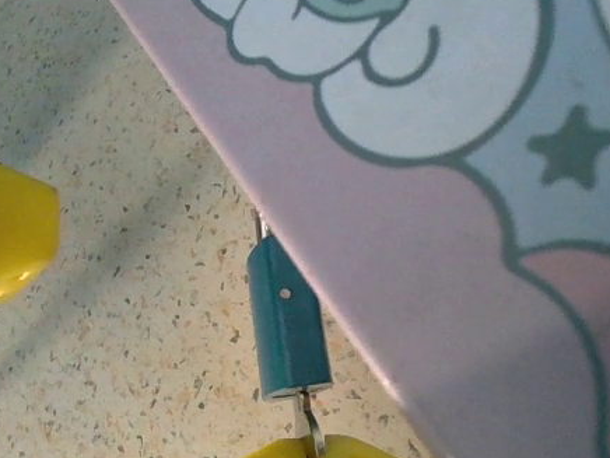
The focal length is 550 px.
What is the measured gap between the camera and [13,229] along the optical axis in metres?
0.11

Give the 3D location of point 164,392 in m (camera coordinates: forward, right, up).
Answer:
(0.157, -0.041, -0.048)

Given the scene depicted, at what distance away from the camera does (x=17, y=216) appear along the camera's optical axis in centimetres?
11.2

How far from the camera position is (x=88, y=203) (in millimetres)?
204

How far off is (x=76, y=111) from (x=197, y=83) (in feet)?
0.61

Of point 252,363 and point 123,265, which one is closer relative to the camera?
point 252,363

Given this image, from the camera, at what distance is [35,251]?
113 millimetres

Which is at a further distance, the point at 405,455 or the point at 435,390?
the point at 405,455

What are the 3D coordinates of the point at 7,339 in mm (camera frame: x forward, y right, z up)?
(211, -116, -43)

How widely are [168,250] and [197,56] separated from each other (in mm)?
115

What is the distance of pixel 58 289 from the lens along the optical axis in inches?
7.94

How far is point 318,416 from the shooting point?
0.419 feet

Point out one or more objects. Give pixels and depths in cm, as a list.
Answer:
- key [309,434]: 8.9 cm

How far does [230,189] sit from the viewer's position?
0.542 ft

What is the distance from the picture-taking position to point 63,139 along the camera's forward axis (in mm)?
227

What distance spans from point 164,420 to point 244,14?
0.414 feet

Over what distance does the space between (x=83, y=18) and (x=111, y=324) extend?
143 mm

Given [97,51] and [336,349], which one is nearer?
[336,349]
